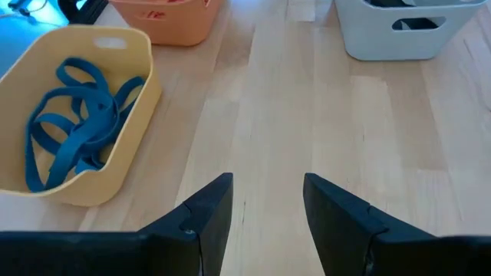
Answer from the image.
Operator: Should a planner that only sees the right half of the picture be able to grasp the pale grey basket at (376, 42)?
Robot: yes
Operator: A person stands in front of the camera, facing it. Which of their hands, left or right, is nearer to the yellow basket at (113, 47)?
Robot: right
Operator: If this photo were cropped to just its right half, would most of the pale grey basket at (376, 42) survive the crop?
Robot: yes
